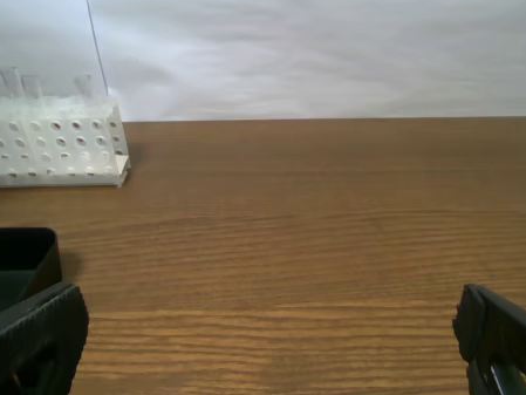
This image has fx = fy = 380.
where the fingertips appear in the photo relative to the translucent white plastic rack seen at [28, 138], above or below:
below
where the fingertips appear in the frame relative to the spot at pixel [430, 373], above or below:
above
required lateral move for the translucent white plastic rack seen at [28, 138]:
left
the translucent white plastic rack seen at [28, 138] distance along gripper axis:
29 cm
